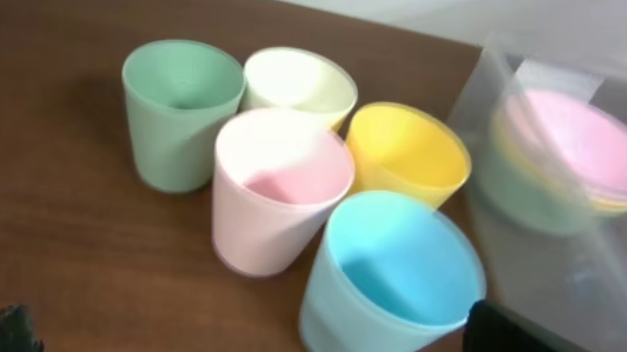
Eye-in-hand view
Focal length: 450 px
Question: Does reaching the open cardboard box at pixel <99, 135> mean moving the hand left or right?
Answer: not found

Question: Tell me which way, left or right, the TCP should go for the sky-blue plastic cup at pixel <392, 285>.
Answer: right

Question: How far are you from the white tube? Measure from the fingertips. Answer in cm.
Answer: white tube not visible

